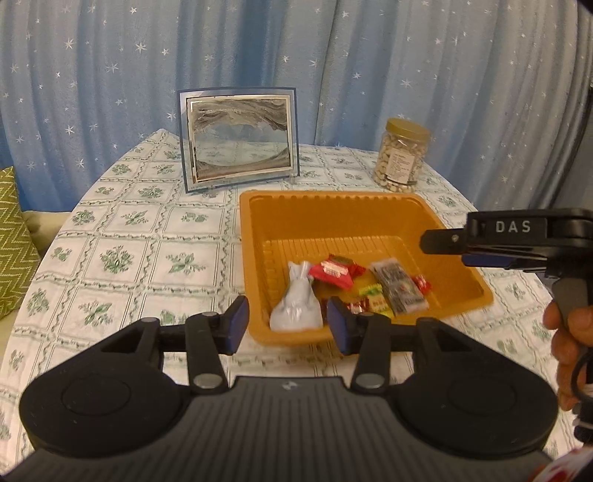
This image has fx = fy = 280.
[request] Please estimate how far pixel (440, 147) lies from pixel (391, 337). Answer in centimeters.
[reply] 96.2 centimeters
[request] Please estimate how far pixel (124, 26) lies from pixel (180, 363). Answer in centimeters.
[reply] 75.4 centimeters
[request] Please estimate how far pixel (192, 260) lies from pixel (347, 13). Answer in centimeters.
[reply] 65.7 centimeters
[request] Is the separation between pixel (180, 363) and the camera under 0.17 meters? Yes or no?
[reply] No
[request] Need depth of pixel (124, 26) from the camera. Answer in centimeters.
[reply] 45.1 centimeters
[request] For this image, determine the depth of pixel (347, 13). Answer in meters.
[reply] 0.507 meters
